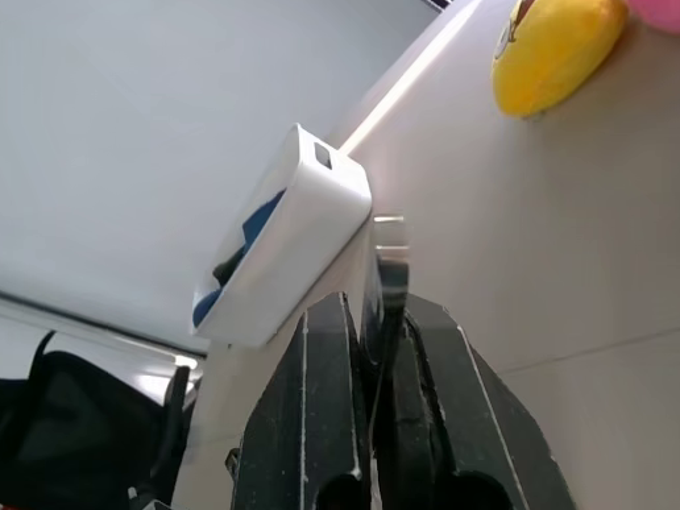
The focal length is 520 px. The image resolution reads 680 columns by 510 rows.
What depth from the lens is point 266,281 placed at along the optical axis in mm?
514

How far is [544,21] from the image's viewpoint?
0.279 meters

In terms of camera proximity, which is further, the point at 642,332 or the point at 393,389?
the point at 642,332

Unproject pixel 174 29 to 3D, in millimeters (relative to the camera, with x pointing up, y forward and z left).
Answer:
(349, 796, 256)

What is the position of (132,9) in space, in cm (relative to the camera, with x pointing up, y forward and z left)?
(37.4, 77.9, 31.6)

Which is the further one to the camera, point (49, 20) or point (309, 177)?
point (49, 20)

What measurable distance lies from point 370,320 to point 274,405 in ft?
0.054

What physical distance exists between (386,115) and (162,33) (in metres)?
0.455

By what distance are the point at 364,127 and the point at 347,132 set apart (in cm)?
5.4

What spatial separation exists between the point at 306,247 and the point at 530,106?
244mm

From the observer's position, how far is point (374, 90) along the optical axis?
0.613m

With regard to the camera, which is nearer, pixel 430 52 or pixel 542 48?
pixel 542 48

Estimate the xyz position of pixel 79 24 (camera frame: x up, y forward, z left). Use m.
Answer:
(0.361, 0.793, 0.406)

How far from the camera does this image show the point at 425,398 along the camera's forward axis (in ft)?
0.215

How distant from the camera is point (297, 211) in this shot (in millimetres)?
462

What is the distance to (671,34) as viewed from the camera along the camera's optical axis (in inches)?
10.27

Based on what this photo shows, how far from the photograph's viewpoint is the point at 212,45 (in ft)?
2.638

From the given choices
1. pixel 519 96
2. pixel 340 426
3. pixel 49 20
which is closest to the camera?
pixel 340 426

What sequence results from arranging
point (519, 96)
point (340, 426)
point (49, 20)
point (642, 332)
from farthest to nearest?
point (49, 20) > point (519, 96) > point (642, 332) > point (340, 426)

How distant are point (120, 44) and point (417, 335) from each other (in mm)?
893

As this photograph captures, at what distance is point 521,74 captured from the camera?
0.978ft

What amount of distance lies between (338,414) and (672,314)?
193 millimetres

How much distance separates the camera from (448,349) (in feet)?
0.233
